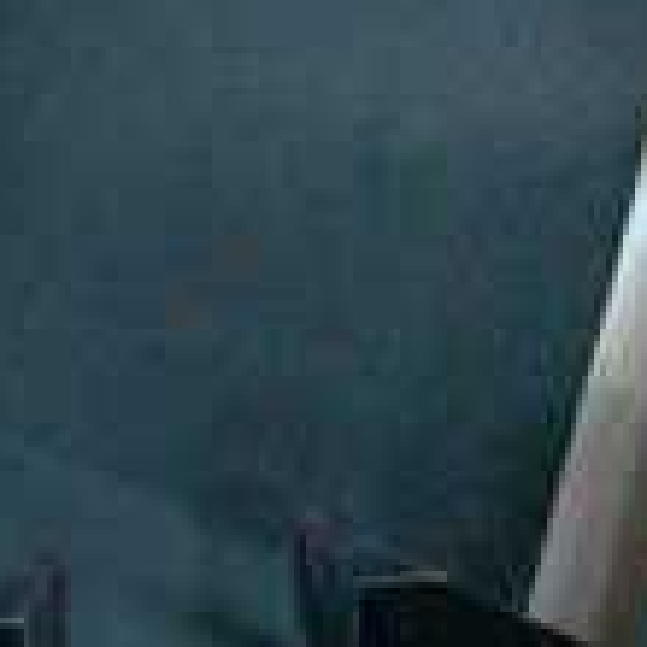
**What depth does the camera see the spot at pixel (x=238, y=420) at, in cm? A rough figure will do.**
Looks like 41 centimeters.

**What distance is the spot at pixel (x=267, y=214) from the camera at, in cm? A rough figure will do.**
It's 41 centimeters away.

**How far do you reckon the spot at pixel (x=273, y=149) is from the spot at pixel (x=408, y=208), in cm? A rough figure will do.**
approx 6 centimeters

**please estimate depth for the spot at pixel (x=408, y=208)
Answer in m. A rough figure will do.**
Looks like 0.41 meters.

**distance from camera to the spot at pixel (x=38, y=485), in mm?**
Its depth is about 416 millimeters.

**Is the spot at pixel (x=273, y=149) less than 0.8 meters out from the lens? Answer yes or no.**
Yes

